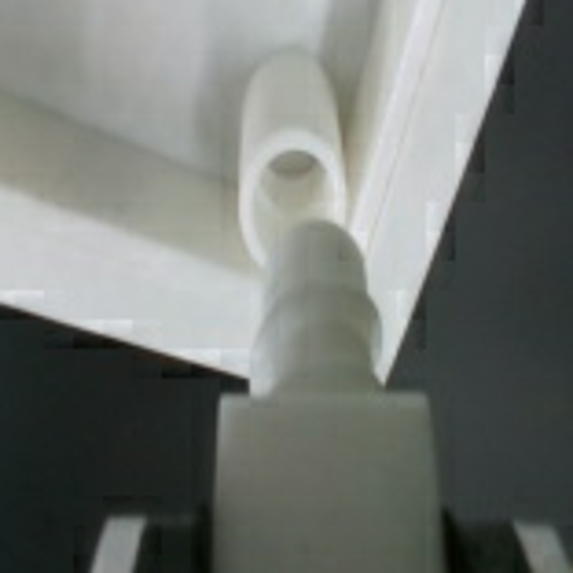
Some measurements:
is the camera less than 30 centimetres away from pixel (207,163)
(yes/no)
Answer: yes
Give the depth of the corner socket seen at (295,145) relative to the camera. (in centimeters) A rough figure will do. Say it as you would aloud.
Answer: seventeen centimetres
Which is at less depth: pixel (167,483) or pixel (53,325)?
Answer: pixel (53,325)
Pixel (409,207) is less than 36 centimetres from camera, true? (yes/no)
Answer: yes
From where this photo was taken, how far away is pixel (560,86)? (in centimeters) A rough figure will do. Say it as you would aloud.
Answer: twenty centimetres
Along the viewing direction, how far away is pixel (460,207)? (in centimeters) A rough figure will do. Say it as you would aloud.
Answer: twenty-one centimetres
